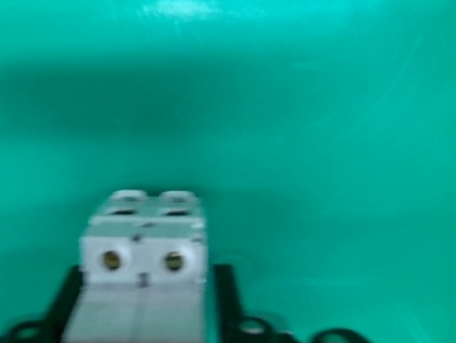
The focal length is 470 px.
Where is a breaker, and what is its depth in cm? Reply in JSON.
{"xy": [133, 339], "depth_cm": 11.3}
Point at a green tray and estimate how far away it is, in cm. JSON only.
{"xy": [331, 57], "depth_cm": 16.0}
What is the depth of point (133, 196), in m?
0.17
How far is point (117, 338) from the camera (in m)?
0.11
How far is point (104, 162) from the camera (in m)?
0.17
